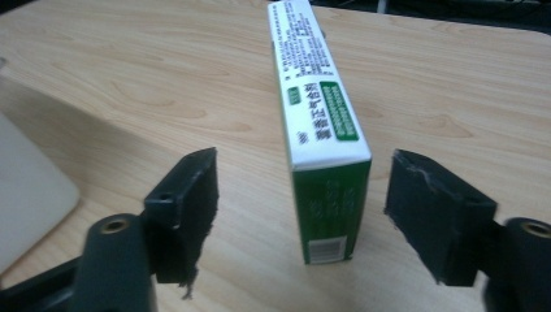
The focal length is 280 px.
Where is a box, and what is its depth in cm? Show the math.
Pixel: (328, 148)
Edge pixels: (286, 134), (358, 124)
Size in the image = √((358 - 286)² + (134 - 124)²) = 73 px
True size ≈ 2.7 cm
Depth = focal length × true size / size in the image = 280 × 2.7 / 73 = 10.4 cm
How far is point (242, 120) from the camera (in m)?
0.250
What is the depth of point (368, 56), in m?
0.299
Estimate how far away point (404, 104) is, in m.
0.245
